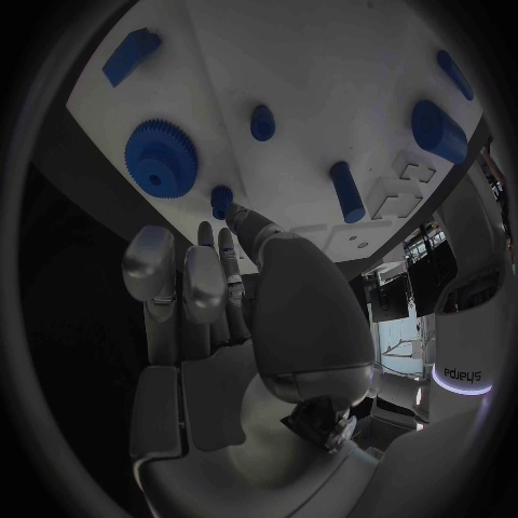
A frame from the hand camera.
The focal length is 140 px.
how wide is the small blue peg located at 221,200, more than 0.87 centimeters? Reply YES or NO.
YES
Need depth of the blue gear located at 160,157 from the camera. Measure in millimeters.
78
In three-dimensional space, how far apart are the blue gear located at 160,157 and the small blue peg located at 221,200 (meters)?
0.062
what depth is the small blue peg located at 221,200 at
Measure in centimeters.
12.7
